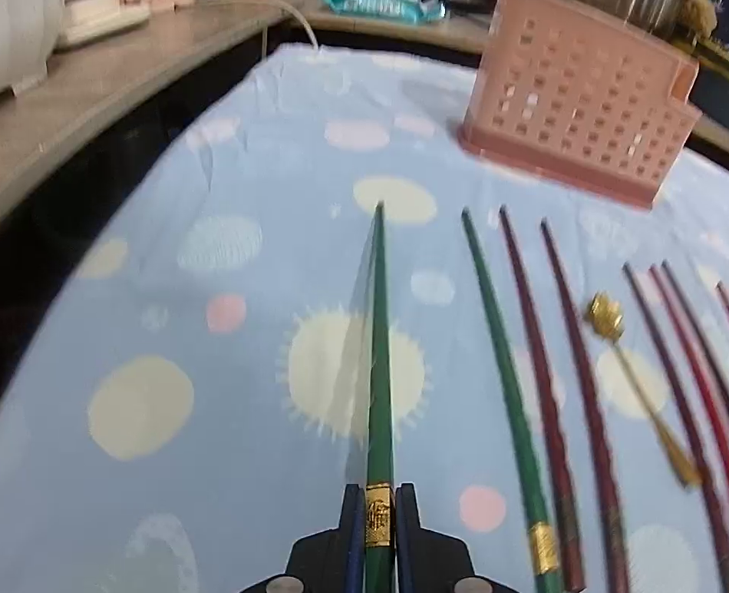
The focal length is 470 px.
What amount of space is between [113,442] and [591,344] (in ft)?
0.767

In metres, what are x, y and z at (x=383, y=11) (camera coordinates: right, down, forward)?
(0.026, -0.474, 0.676)

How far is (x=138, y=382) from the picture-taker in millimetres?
182

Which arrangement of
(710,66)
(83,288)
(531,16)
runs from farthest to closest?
(710,66)
(531,16)
(83,288)

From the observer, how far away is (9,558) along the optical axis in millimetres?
119

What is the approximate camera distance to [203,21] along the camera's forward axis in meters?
0.495

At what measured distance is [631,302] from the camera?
0.262 m

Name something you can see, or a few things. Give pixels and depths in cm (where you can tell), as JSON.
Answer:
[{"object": "green chopstick", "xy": [378, 398]}, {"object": "tabletop", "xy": [225, 244], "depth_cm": 24.8}]

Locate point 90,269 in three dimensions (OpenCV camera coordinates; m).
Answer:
(-0.149, -0.020, 0.227)

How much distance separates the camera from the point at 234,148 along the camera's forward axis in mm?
322

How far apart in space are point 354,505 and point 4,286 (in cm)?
58.9

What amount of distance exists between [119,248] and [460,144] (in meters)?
0.266

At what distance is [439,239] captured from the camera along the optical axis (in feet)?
0.898

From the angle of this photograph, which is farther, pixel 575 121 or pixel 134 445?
pixel 575 121

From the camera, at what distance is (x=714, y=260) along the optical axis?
32.7cm

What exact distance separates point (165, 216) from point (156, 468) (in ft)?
0.521

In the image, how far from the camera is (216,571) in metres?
0.133
